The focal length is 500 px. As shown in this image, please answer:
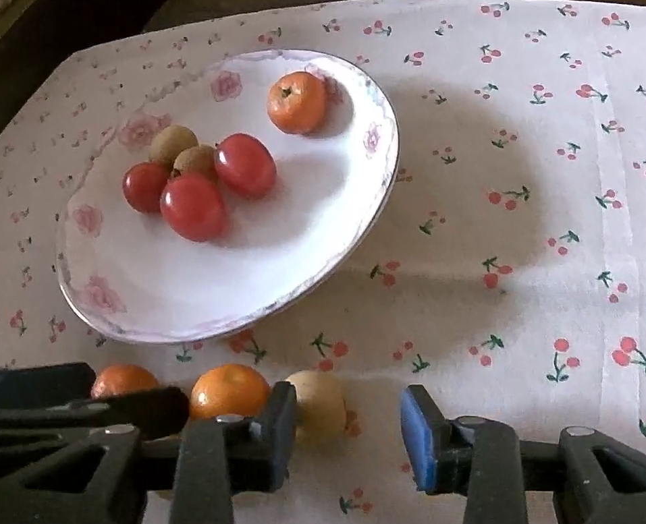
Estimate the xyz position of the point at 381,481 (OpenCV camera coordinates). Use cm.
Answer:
(2.1, 8.2, 17.5)

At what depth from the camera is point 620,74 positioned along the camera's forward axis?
0.242 m

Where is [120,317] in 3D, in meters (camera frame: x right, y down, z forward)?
(-0.092, 0.025, 0.213)

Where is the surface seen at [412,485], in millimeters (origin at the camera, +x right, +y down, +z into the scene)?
(33, 83, 171)

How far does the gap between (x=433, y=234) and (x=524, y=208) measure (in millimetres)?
45

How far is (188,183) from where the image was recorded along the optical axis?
0.235 m

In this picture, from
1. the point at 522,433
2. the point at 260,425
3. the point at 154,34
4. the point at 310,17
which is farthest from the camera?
the point at 154,34

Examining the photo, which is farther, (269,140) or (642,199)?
(269,140)

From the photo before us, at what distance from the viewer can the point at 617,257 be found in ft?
0.624

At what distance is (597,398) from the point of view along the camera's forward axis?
0.542 ft

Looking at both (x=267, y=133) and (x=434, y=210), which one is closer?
(x=434, y=210)

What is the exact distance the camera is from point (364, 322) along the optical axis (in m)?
0.211

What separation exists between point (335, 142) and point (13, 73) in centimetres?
39.0

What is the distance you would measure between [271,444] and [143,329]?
124 mm

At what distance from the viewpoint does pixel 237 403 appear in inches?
6.66

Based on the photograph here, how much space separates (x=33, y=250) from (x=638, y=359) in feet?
1.130

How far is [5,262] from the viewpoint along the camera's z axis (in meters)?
0.297

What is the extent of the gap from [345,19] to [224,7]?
15.7 centimetres

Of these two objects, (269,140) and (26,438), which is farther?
(269,140)

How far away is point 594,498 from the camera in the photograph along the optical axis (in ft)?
0.197

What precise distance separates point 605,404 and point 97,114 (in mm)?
393

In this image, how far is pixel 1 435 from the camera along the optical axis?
0.342ft

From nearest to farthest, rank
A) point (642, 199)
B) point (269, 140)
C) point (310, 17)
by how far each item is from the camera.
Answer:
point (642, 199) → point (269, 140) → point (310, 17)
